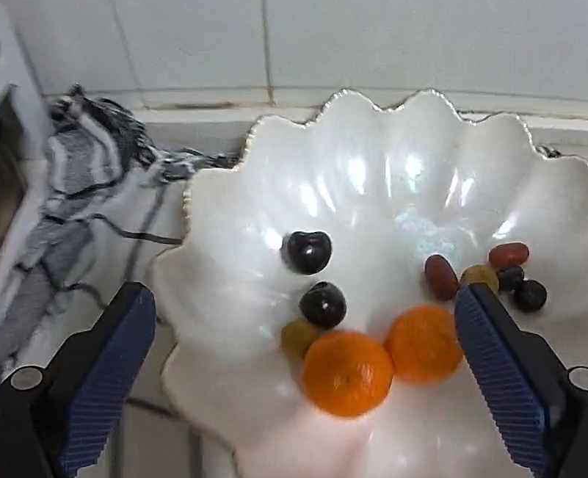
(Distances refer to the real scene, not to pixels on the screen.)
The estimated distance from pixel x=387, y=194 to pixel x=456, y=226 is 56 millimetres.
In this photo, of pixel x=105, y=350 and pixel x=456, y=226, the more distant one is pixel x=456, y=226.
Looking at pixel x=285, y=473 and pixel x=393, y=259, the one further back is pixel x=393, y=259.
